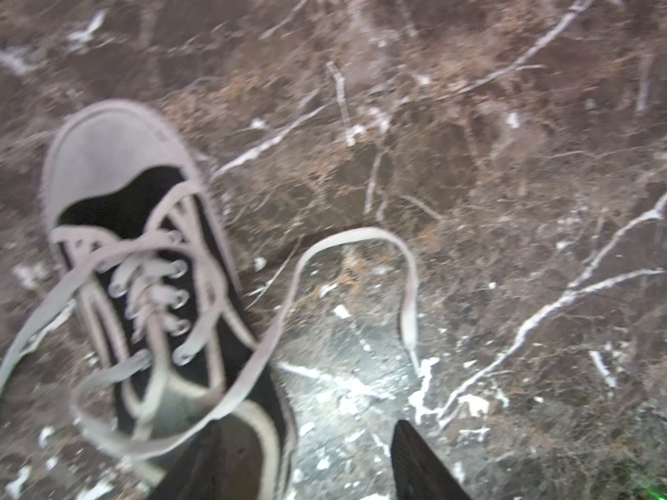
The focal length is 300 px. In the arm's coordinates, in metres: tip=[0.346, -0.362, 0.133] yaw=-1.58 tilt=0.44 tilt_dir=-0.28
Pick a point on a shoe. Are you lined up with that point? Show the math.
Shoe: at (132, 223)
Spot straight below the gripper: (280, 334)
Error right in the picture ~ -0.084 m
Error up in the picture ~ 0.070 m
Picture right, in the arm's axes = (cos(yaw), sin(yaw)) = (cos(-1.58), sin(-1.58)) = (-0.009, -1.000)
Picture up, in the arm's axes = (-sin(yaw), cos(yaw)) = (1.000, -0.009)
Move = error right * picture right + error up * picture up = -0.084 * (-0.009, -1.000) + 0.070 * (1.000, -0.009) = (0.071, 0.083) m
Target = tip + move = (0.346, -0.362) + (0.071, 0.083) = (0.417, -0.279) m
Length of the move = sqrt(0.071**2 + 0.083**2) = 0.109 m
Lined up (within 0.02 m)? 0.109 >= 0.02, so no
